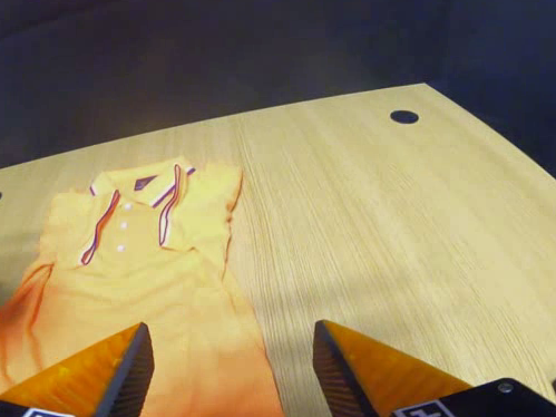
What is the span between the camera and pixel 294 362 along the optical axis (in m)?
0.28

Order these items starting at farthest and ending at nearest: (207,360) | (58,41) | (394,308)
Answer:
(58,41) → (394,308) → (207,360)

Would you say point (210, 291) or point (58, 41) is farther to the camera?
point (58, 41)

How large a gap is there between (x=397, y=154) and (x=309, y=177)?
14.0cm

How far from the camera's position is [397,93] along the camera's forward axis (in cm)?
67.5

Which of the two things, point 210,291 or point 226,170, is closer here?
point 210,291

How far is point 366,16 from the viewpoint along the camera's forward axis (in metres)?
0.56

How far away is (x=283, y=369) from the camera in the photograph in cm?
27.3

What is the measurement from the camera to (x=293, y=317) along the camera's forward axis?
31.4cm

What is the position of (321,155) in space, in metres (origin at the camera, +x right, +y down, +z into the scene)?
(0.065, -0.087, 0.522)

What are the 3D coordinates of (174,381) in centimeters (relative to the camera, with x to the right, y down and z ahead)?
(-8.0, 16.9, 26.3)

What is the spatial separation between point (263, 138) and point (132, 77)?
26.9 cm

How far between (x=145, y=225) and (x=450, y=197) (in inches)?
15.08

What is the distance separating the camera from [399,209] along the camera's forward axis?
40.9 cm

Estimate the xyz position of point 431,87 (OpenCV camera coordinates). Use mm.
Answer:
(355, -294, 713)

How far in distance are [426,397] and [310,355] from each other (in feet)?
0.68

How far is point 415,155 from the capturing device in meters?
0.49

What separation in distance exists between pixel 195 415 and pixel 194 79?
1.918ft

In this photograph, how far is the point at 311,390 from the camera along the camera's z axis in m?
0.26

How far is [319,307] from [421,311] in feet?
0.32

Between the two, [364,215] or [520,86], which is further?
[520,86]

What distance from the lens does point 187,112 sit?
0.65 m

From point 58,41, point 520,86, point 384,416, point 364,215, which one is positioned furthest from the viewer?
point 520,86
